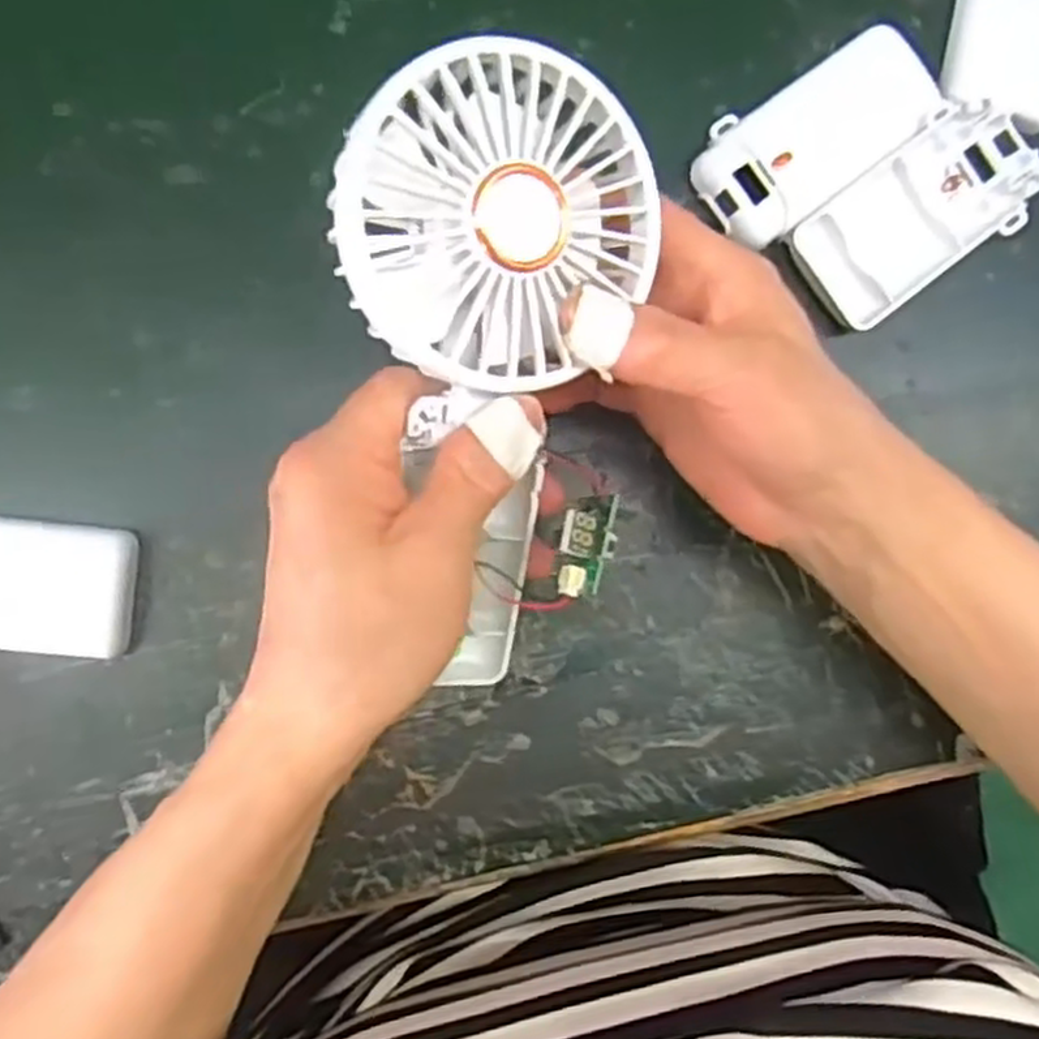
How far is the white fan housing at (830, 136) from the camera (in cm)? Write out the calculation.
Edges: (711, 213), (915, 52)
Real size ≈ 9.5 cm
Size in pixels = √((915 - 711)² + (213 - 52)²) = 260 px
Focal length ≈ 950 px
Depth = focal length · real size / size in pixels = 950 · 9.5 / 260 = 34.7 cm
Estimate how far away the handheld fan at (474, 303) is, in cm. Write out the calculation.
Edges: (372, 98), (507, 670)
Real size ≈ 16.6 cm
Size in pixels = √((507 - 372)² + (670 - 98)²) = 588 px
Depth = focal length · real size / size in pixels = 950 · 16.6 / 588 = 26.8 cm
